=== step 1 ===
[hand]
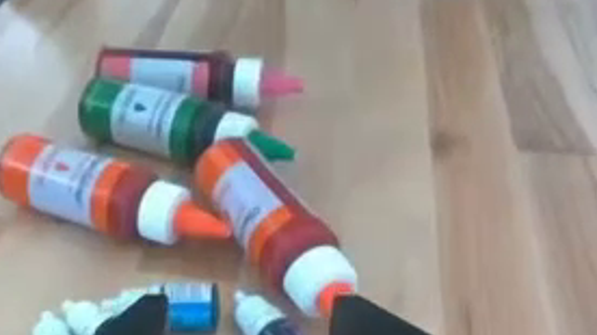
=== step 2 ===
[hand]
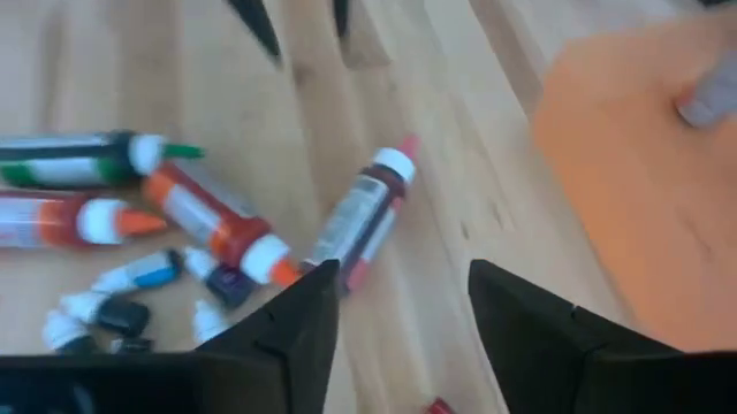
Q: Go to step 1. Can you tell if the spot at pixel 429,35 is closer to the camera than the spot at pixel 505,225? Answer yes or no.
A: No
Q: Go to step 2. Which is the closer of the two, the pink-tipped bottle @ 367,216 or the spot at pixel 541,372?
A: spot at pixel 541,372
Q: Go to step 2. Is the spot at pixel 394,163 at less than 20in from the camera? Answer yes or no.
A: Yes
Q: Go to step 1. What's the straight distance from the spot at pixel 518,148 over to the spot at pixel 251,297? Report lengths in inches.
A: 7.3
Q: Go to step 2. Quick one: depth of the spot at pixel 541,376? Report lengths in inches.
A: 2.8
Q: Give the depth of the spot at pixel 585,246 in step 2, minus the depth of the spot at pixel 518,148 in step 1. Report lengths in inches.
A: -5.6
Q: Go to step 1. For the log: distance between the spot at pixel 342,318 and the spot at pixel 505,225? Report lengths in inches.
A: 10.3
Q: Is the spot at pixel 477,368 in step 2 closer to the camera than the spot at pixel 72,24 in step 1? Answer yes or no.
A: Yes
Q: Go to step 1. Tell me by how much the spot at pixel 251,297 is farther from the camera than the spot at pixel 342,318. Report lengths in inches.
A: 7.1
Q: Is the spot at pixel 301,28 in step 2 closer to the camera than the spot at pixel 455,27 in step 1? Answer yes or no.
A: Yes
